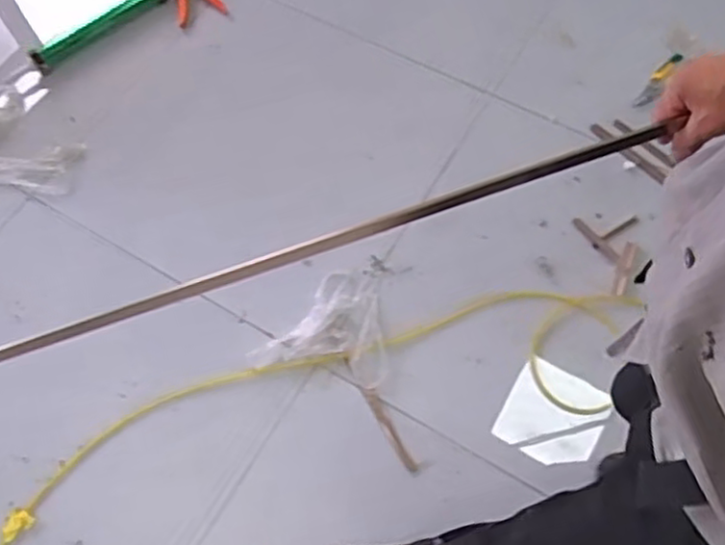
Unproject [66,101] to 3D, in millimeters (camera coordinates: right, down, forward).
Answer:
(-722, -417, 1686)

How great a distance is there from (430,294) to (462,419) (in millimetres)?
272

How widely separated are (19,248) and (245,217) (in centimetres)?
51.1

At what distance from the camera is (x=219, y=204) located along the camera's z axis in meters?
1.689

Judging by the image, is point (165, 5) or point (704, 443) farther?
point (165, 5)

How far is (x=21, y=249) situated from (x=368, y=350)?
82.3 centimetres

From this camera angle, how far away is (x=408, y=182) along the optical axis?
5.446 feet

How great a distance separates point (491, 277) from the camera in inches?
58.23

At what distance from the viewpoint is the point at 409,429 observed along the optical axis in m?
1.349

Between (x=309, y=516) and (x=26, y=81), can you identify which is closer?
(x=309, y=516)

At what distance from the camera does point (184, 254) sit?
1642 millimetres

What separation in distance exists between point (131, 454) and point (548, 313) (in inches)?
34.70

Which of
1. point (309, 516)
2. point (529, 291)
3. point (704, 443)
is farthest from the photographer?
point (529, 291)

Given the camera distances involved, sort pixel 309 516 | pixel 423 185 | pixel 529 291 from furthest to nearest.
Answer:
1. pixel 423 185
2. pixel 529 291
3. pixel 309 516

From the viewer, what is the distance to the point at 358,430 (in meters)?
1.348

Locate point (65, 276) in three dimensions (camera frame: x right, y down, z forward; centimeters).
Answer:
(-66.9, 1.0, 155.8)

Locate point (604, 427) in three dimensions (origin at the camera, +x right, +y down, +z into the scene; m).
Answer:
(0.455, 0.290, 1.300)

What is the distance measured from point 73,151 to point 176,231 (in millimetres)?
314

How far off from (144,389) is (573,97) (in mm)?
1194

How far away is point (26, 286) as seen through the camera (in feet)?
5.027

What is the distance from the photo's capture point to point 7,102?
5.556ft

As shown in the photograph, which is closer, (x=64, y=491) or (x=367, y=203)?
(x=64, y=491)

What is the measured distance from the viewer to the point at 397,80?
1.756m
